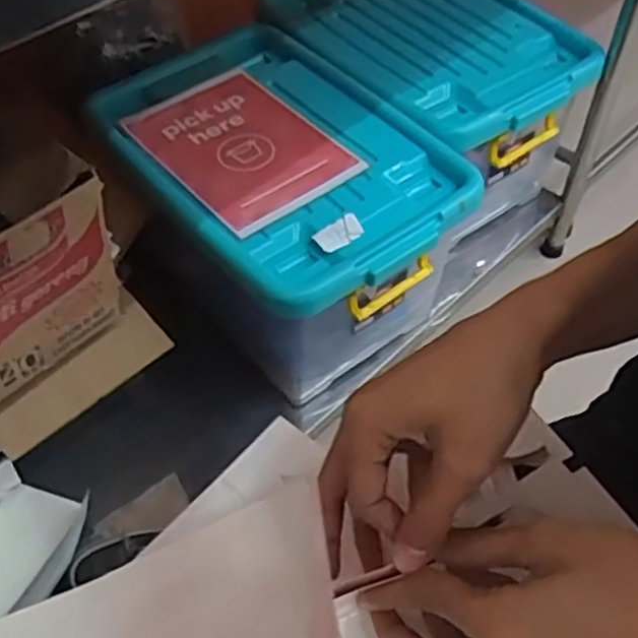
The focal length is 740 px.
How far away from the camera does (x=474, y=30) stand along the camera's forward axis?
117.9 cm

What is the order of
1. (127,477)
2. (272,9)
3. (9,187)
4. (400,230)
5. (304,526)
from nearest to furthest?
(304,526) → (9,187) → (400,230) → (127,477) → (272,9)

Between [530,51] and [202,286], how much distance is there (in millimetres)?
611

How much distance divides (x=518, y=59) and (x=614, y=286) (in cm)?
87.4

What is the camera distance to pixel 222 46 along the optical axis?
112.8 cm

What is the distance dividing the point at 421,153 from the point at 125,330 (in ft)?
1.492

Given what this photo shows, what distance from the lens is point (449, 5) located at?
48.62 inches

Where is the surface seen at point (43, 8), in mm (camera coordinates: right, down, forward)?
(-149, -168, 405)

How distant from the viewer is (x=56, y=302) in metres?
0.819

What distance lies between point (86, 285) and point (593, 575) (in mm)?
695

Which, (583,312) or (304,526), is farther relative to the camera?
(304,526)

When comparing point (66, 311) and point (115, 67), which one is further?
point (115, 67)

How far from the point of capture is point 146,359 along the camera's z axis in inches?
37.70

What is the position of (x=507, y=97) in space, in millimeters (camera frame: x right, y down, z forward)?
(266, -313, 1065)

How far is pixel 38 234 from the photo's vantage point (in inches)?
29.05

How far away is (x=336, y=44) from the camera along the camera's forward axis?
1.166m

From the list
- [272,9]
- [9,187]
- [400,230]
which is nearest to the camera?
[9,187]

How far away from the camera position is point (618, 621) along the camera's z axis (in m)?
0.277

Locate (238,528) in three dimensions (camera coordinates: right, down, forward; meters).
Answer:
(-0.047, 0.122, 0.425)

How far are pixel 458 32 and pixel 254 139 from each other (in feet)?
1.325

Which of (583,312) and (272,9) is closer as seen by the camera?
(583,312)

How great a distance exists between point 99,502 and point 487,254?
2.464 feet

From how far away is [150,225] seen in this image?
1014mm
